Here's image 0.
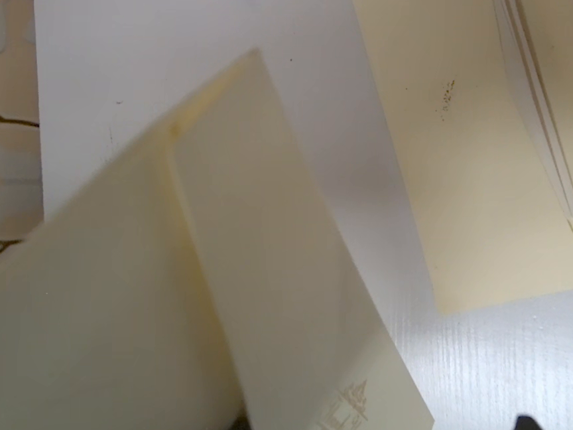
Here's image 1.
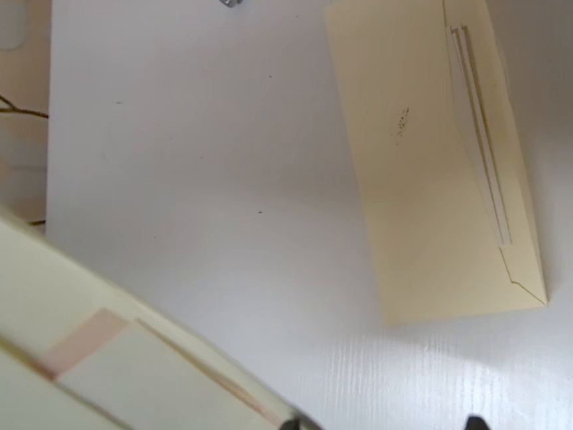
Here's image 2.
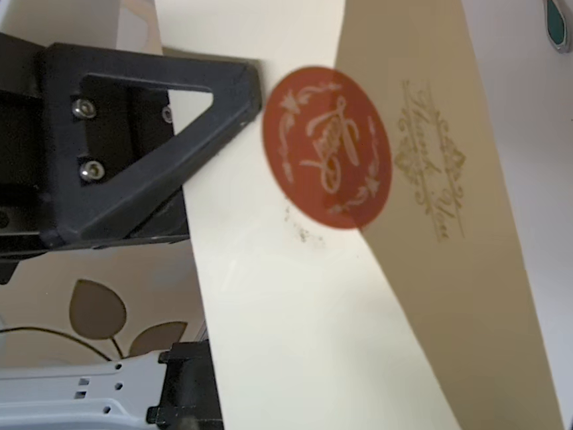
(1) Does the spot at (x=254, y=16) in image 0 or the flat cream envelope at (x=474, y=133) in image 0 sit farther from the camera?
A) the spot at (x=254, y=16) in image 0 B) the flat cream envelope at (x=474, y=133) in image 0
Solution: A
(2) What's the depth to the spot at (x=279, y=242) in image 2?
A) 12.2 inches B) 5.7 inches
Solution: B
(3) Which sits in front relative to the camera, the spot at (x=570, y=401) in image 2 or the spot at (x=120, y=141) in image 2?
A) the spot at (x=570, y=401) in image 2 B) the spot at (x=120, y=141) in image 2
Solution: B
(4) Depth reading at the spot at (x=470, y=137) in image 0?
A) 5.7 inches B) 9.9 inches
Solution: B
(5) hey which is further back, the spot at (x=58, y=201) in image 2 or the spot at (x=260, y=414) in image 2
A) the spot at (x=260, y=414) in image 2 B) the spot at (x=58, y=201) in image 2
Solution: B
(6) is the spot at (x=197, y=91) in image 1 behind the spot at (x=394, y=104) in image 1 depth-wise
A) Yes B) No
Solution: A
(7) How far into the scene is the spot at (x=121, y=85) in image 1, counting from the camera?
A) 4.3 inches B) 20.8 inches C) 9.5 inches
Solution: B
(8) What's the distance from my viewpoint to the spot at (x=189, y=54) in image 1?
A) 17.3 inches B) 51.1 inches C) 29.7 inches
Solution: A
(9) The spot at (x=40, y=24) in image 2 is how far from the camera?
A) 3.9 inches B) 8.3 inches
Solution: B
